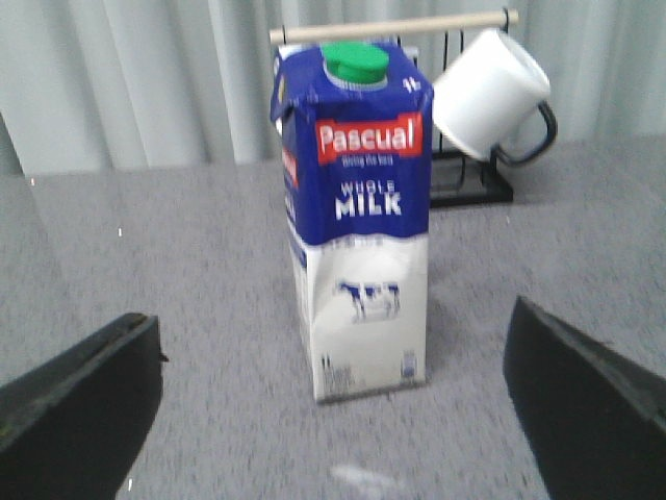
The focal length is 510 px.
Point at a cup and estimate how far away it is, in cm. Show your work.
Location: (493, 85)
Edges: (456, 147), (538, 66)
Size in pixels = √((538 - 456)² + (147 - 66)²) = 115 px
Actual size ≈ 10.2 cm
Distance = focal length × actual size / size in pixels = 510 × 10.2 / 115 = 45.2 cm
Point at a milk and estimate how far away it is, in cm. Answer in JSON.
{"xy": [355, 138], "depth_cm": 25.1}
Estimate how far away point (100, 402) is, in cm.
7.7
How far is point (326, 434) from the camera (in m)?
0.305
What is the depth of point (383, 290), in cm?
29.1
